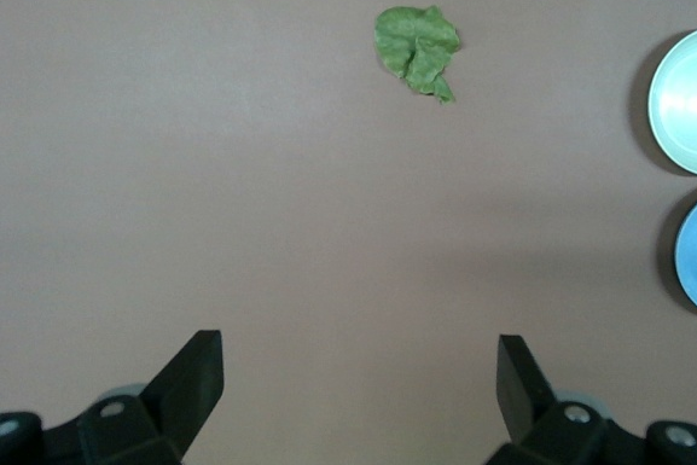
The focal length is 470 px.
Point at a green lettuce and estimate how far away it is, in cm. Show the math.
Pixel: (417, 42)
Edges: (417, 9), (417, 91)
Span in pixels = 91 - 9 = 82 px
True span ≈ 10.5 cm
Depth = focal length · true span / span in pixels = 470 · 10.5 / 82 = 60.2 cm
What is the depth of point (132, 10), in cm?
61.2
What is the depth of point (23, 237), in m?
0.64
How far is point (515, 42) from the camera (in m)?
0.62
